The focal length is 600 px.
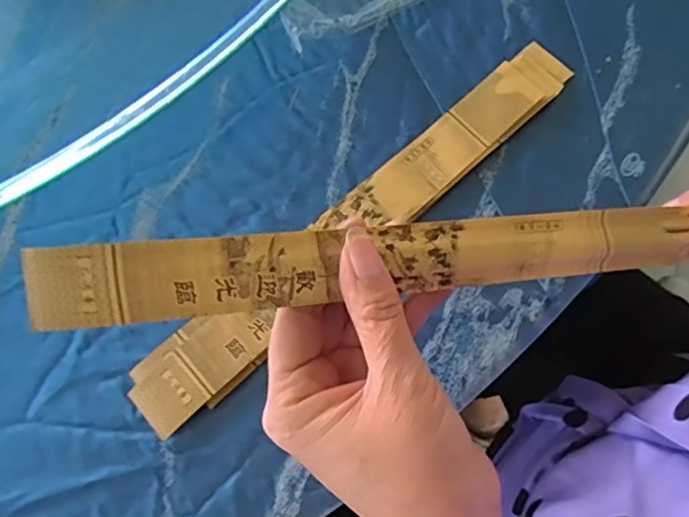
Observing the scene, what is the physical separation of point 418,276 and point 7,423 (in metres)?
0.224

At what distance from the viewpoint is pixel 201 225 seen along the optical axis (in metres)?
0.335

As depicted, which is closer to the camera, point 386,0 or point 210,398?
point 210,398

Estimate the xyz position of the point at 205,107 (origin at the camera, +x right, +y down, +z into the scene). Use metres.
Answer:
(-0.080, -0.087, 0.355)

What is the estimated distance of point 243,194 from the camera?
1.104 ft

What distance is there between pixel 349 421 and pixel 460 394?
100 millimetres

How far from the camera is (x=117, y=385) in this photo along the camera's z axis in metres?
0.314

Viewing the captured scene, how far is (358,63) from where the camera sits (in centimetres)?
35.3

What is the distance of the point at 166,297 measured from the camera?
226mm

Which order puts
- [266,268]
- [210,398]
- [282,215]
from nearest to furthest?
[266,268], [210,398], [282,215]

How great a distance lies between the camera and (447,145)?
324 mm

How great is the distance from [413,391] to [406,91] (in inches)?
7.67

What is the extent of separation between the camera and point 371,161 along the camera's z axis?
0.335 m

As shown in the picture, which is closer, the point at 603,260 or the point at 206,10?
the point at 603,260

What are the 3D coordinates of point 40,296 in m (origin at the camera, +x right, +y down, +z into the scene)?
(-0.107, 0.014, 0.223)

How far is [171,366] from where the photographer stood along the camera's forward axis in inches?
12.01

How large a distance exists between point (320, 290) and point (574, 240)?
0.105 meters

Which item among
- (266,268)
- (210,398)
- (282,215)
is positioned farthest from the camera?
(282,215)

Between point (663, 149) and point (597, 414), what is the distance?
0.177 metres

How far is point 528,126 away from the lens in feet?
1.081

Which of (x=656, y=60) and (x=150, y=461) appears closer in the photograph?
(x=150, y=461)

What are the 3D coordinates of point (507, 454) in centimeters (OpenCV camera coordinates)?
(12.4, 15.0, 45.2)

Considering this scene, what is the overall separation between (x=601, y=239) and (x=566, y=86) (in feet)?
0.426
